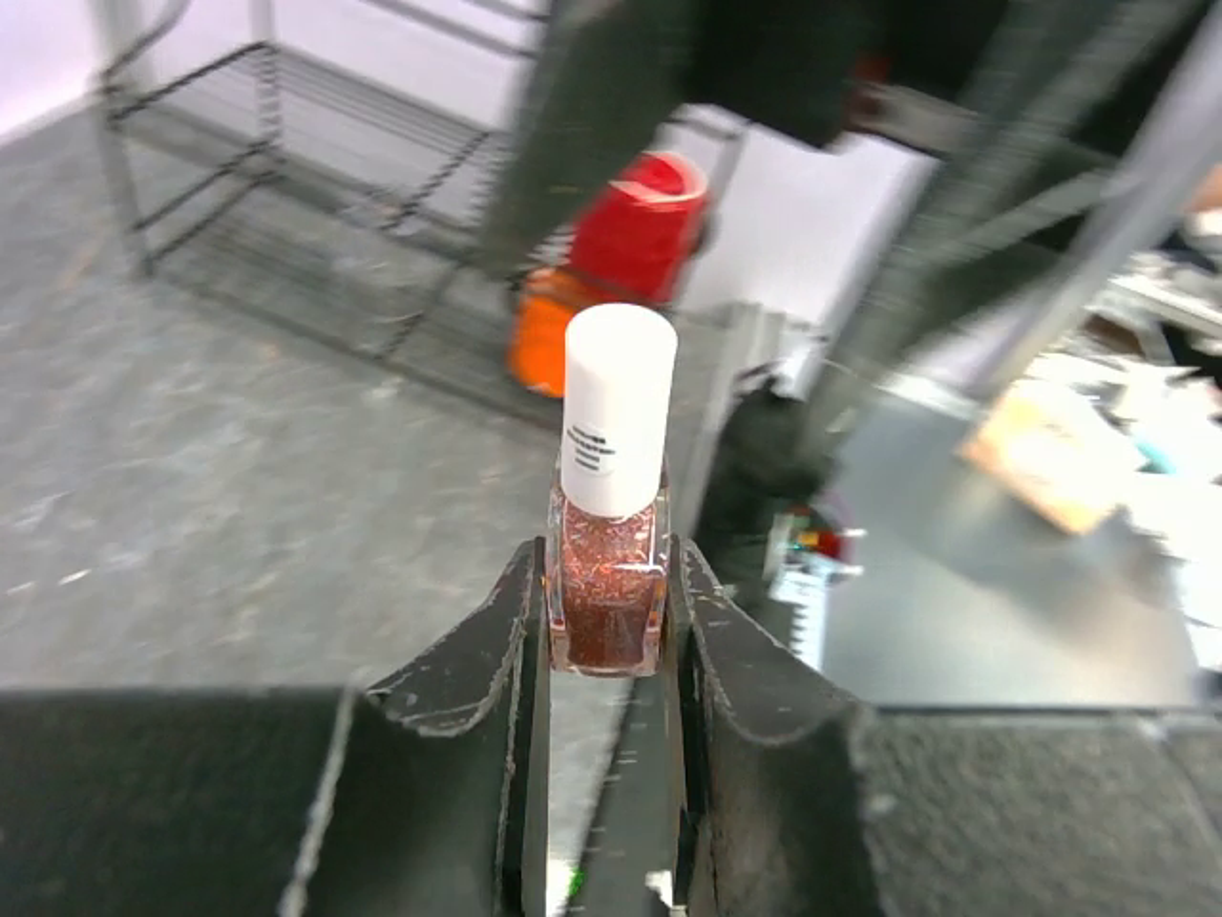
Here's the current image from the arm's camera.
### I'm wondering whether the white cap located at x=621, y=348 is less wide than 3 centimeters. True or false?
True.

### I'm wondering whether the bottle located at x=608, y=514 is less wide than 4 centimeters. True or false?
True.

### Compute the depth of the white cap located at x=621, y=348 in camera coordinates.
Approx. 10.2 centimeters.

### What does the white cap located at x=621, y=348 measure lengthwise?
Approx. 3.3 centimeters.

